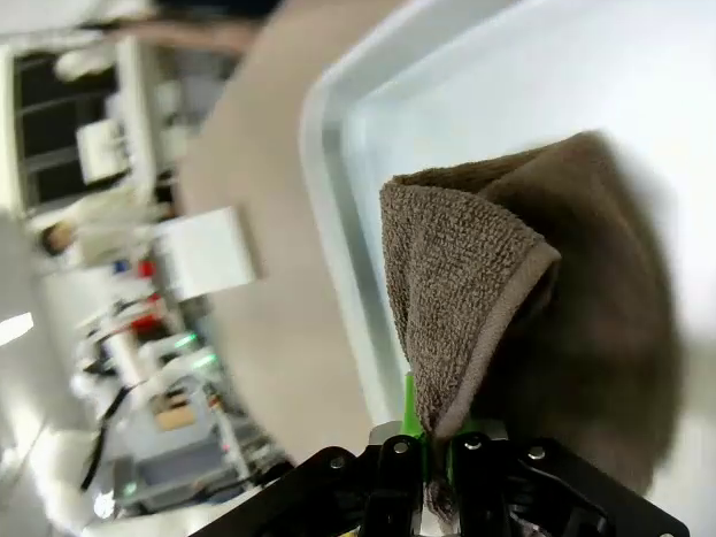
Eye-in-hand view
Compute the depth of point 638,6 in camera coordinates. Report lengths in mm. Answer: Roughly 100mm.
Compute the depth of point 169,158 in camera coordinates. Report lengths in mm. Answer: Roughly 1567mm.
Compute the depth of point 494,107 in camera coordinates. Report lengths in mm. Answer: Roughly 171mm.
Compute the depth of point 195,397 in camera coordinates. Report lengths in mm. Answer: Roughly 2876mm.
